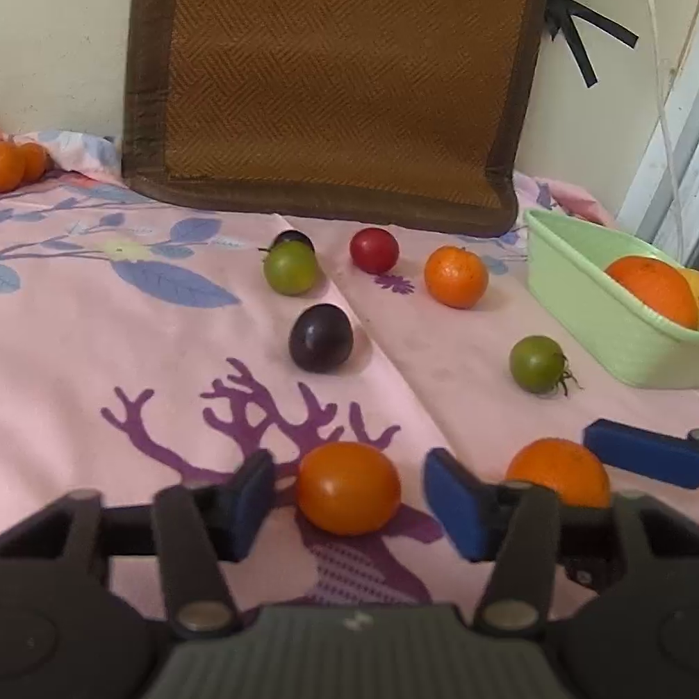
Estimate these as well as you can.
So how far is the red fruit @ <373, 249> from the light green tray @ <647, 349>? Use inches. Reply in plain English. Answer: The red fruit @ <373, 249> and the light green tray @ <647, 349> are 6.7 in apart.
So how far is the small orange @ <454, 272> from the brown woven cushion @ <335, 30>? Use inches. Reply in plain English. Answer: The small orange @ <454, 272> and the brown woven cushion @ <335, 30> are 9.7 in apart.
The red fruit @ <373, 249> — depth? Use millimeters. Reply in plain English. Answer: The red fruit @ <373, 249> lies at roughly 304 mm from the camera.
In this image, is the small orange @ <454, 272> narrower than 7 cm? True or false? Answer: true
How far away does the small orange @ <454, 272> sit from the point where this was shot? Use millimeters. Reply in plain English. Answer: From where the picture was taken, the small orange @ <454, 272> is about 291 mm away.
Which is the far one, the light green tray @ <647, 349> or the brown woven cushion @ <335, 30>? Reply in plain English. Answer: Checking the light green tray @ <647, 349> against the brown woven cushion @ <335, 30>, the farther from the camera turns out to be the brown woven cushion.
